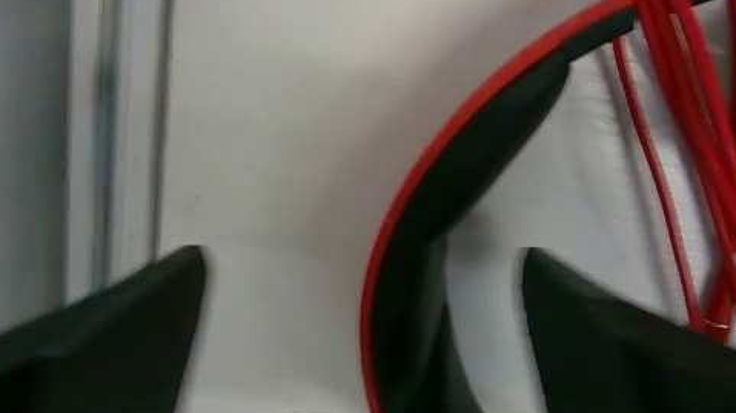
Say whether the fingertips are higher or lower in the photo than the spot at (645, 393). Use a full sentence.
The fingertips are higher in the photo.
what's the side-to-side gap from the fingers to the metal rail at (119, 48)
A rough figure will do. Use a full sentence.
The TCP must translate sideways to align with the metal rail at (119, 48), by 7 centimeters to the left.
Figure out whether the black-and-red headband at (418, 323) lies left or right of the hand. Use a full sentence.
The black-and-red headband at (418, 323) is positioned to the gripper's right.
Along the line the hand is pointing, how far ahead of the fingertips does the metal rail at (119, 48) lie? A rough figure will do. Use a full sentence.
Ignoring sideways offset, the metal rail at (119, 48) is ahead of the fingertips along the tool axis by 7 centimeters.
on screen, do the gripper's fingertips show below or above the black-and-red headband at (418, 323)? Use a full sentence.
The gripper's fingertips appear above the black-and-red headband at (418, 323) in the image.
